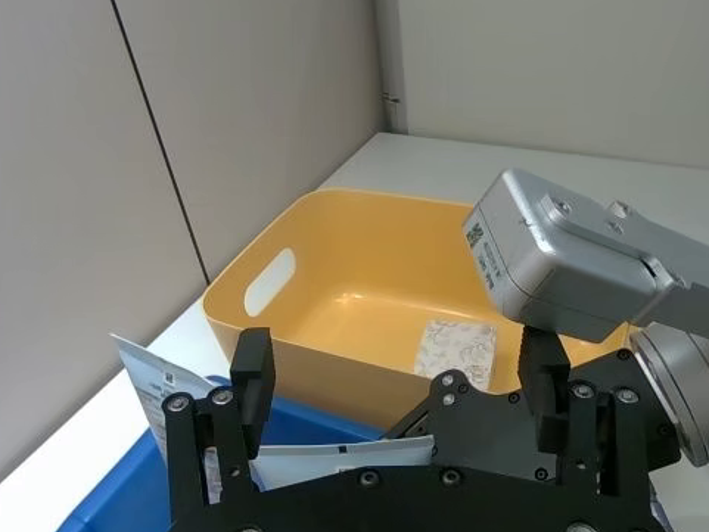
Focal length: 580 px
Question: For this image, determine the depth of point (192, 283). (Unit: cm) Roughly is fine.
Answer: The depth is 62 centimeters.

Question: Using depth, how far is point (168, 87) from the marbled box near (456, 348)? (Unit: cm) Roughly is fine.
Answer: The distance is about 35 centimeters.

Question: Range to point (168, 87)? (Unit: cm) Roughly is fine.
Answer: Estimated at 54 centimeters.

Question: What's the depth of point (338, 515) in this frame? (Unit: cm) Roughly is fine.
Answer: Estimated at 11 centimeters.

